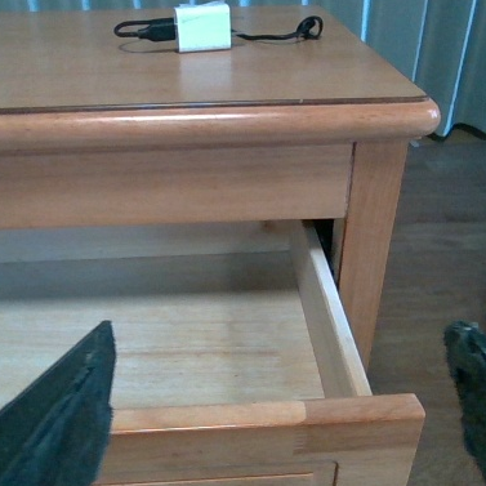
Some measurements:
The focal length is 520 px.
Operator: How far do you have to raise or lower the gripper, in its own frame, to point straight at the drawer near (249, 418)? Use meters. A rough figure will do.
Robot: Down 0.13 m.
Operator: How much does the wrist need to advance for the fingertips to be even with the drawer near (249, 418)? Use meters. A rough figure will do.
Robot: 0.08 m.
